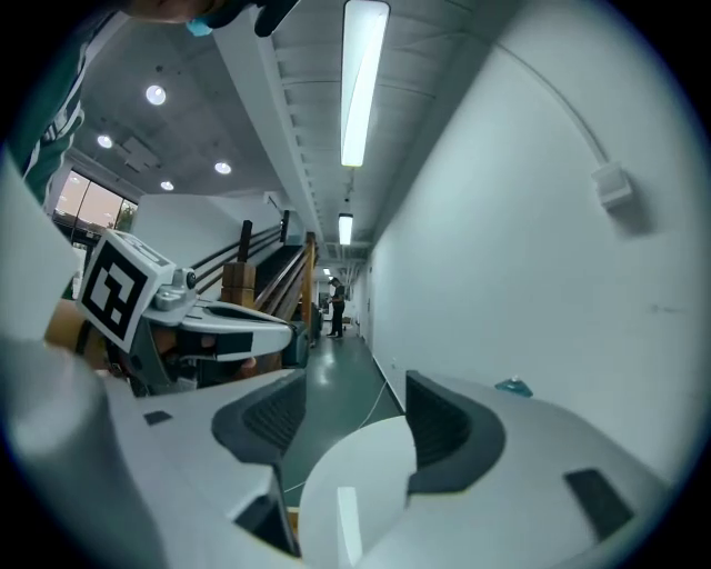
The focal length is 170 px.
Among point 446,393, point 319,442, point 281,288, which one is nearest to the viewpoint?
point 446,393

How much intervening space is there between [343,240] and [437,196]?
2.333 metres

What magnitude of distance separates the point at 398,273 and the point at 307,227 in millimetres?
1927

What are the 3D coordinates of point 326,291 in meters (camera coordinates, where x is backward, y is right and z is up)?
(-4.518, -0.814, -0.110)

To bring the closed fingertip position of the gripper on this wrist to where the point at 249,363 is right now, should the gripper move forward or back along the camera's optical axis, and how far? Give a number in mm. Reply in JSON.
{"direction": "forward", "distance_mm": 55}

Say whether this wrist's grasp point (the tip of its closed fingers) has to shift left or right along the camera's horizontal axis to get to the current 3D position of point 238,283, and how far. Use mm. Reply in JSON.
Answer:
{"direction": "left", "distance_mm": 718}

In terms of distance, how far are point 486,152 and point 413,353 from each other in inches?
53.95

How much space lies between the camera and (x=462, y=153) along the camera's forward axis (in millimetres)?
650

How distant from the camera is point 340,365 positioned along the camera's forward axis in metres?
2.684

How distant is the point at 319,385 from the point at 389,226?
2.333 metres

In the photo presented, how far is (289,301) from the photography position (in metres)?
2.165

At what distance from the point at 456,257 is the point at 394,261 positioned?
116.1 centimetres

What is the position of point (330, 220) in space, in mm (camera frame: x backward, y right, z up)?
(-3005, -477, 1261)

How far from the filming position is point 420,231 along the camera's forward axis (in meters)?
1.246

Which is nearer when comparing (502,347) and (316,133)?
(502,347)

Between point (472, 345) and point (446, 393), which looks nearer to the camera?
point (446, 393)

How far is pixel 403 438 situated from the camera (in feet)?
1.072

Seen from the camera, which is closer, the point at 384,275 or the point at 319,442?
the point at 319,442

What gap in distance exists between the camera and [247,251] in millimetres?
2881

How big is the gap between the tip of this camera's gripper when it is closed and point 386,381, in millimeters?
2283

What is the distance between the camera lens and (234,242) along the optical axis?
8.727 feet

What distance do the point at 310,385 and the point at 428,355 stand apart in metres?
1.606

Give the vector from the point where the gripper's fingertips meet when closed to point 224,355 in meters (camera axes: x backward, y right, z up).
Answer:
(-0.005, -0.101, -0.002)

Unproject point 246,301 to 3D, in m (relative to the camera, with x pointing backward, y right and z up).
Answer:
(-0.961, -0.702, -0.090)

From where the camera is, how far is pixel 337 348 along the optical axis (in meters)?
3.577

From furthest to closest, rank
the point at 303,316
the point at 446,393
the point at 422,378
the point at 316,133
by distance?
the point at 303,316, the point at 316,133, the point at 422,378, the point at 446,393

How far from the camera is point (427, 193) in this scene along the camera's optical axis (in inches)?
43.22
